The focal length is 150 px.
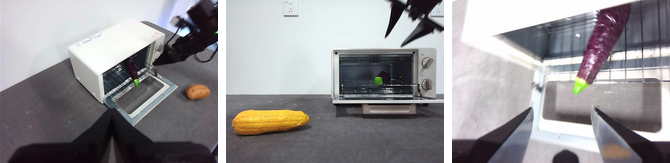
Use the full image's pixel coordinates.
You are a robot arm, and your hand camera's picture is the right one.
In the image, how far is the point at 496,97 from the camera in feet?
1.510

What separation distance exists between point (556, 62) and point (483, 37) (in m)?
0.151

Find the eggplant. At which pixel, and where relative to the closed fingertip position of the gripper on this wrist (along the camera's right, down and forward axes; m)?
[603, 40], offset (0.055, -0.081, 0.078)

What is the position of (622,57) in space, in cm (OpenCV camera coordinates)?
(10.3, -4.2, 27.0)

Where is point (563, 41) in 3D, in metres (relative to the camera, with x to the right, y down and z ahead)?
(-0.002, -0.092, 0.355)

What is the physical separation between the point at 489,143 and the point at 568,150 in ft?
0.964

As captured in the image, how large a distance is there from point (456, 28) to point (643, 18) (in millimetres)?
716

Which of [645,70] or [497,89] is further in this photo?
[497,89]

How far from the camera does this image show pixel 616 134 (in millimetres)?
88

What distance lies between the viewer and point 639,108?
0.284 metres

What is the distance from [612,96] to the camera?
1.016 feet

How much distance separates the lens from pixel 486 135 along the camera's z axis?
83mm

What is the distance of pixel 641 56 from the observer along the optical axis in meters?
0.264

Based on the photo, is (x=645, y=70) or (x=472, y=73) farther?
(x=472, y=73)

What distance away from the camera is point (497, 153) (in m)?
0.071

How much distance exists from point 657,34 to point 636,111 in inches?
5.46

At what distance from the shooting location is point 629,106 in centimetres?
29.2

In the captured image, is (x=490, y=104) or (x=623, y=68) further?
(x=490, y=104)
